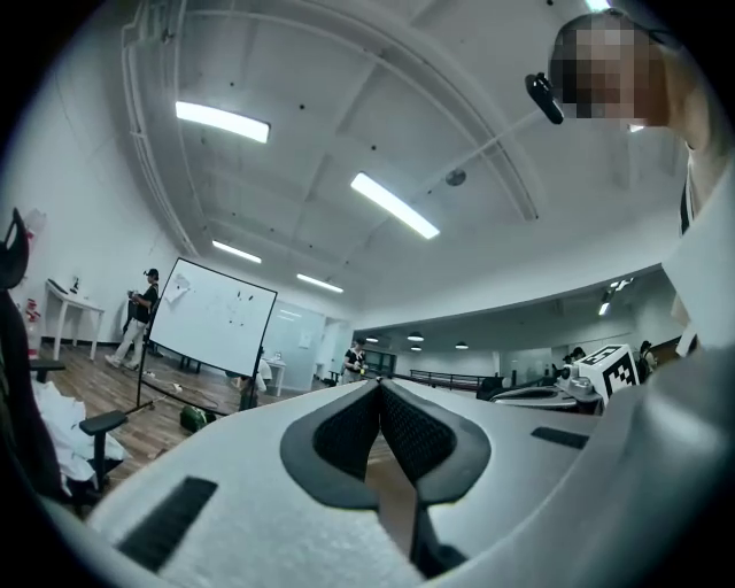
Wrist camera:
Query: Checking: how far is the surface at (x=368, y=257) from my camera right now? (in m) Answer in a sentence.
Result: It's about 4.45 meters away.
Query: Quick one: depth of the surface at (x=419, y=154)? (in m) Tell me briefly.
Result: Around 1.87 meters.
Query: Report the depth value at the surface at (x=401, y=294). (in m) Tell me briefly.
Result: Close to 4.15 meters.
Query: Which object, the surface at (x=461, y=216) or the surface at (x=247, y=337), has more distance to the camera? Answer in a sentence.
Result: The surface at (x=461, y=216) is the more distant one.
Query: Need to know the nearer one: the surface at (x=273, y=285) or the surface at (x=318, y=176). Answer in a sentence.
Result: The surface at (x=318, y=176) is nearer the lens.
